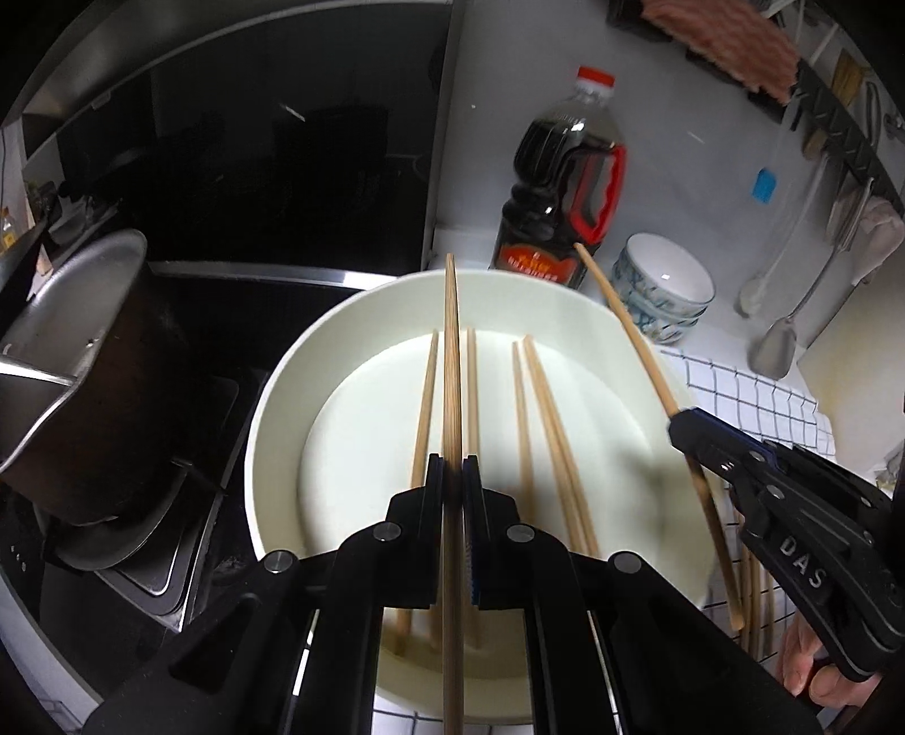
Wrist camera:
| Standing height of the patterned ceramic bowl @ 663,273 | 7.3cm. |
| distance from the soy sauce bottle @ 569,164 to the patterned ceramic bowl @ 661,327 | 18.9cm. |
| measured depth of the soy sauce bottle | 22.5cm. |
